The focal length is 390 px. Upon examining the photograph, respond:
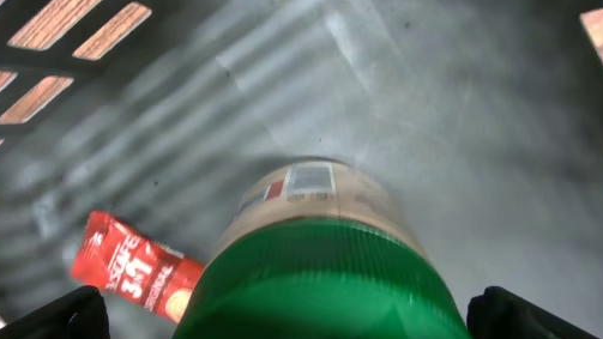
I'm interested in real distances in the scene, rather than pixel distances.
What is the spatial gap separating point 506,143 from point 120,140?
14.6 cm

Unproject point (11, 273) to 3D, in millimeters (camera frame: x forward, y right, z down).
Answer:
(160, -122, 44)

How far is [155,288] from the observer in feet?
0.50

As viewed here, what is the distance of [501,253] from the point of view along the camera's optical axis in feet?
0.51

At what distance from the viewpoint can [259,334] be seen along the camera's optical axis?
0.07m

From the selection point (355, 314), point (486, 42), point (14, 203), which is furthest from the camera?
point (14, 203)

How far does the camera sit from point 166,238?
0.519 ft

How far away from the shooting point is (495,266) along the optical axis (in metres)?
0.15

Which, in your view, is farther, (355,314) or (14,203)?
(14,203)

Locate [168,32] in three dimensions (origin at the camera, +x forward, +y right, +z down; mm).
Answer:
(137, -47, -49)

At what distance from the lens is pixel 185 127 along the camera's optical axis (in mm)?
148

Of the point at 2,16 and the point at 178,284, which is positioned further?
the point at 178,284

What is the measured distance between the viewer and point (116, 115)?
5.79 inches

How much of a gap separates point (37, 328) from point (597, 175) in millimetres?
175

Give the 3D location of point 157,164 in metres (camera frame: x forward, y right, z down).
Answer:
(0.151, -0.057, -0.002)

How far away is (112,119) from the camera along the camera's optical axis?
148 millimetres

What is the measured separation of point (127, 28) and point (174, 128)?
0.132 feet

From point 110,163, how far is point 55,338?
0.09 m

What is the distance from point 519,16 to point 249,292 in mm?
126

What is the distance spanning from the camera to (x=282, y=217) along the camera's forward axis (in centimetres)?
9.1

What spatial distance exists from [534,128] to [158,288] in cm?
15.4

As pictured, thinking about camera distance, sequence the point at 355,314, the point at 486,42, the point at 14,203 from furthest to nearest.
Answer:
the point at 14,203
the point at 486,42
the point at 355,314

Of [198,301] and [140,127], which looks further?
[140,127]
